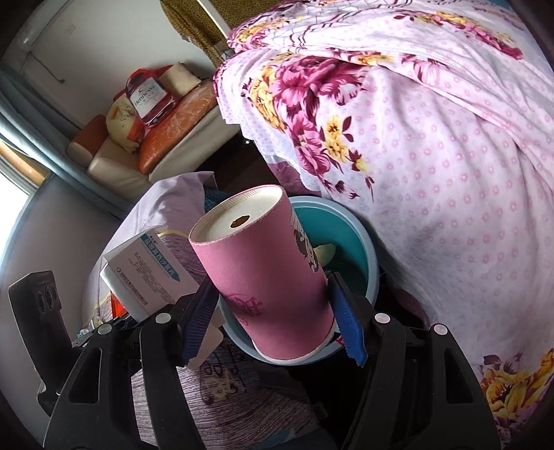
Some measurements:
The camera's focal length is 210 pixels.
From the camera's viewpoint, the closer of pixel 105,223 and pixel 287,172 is pixel 287,172.
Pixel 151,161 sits 101 cm from the camera.
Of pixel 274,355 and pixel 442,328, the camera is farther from pixel 274,355.
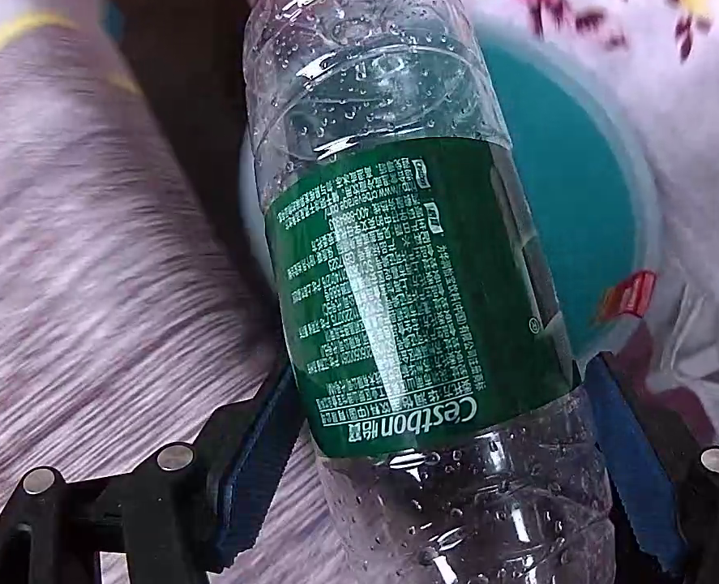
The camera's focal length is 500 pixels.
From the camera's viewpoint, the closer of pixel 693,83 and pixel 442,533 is pixel 442,533.
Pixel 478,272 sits 9 cm from the camera.
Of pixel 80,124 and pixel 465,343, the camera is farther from pixel 80,124.
